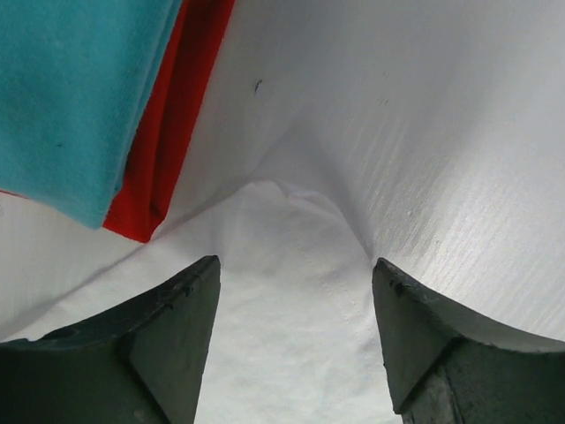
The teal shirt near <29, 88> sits 9.9 centimeters from the gripper's fingertips.
